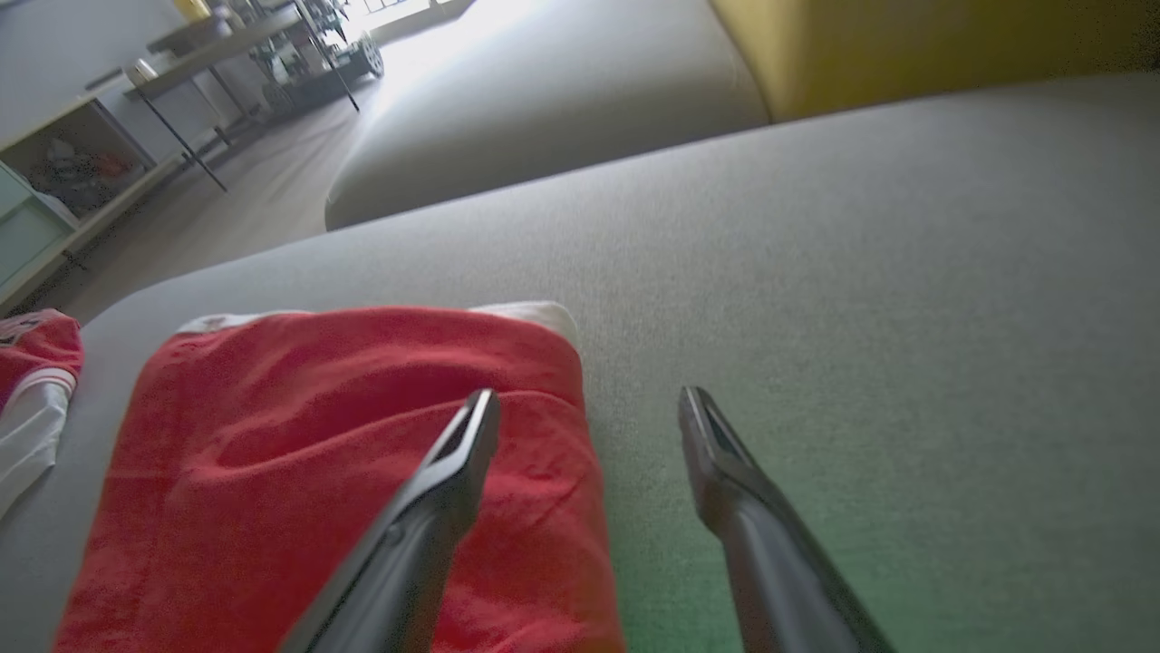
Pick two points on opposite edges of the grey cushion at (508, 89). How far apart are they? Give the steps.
True size ≈ 48.8 cm
Edges: (374, 122), (727, 36)
Apparent size = sqrt((727 - 374)^2 + (122 - 36)^2) = 363 px
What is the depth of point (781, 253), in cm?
20.9
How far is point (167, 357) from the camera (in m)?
0.153
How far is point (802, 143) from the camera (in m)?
0.271
